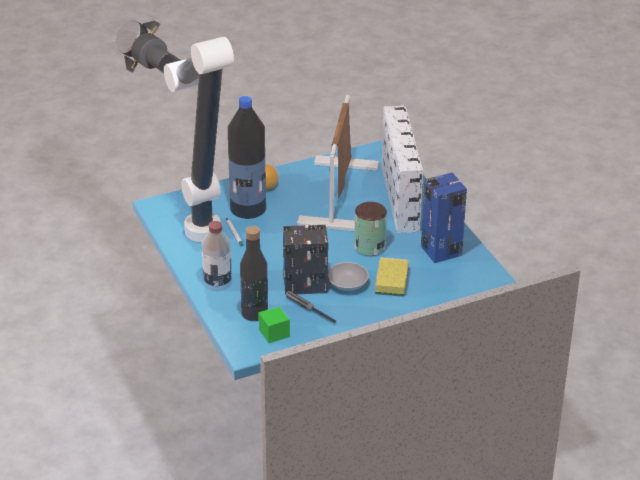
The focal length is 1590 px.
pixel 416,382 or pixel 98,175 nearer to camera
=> Looks like pixel 416,382.
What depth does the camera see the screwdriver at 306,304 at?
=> Its depth is about 11.6 ft.
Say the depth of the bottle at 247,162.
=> 12.2 ft, roughly.
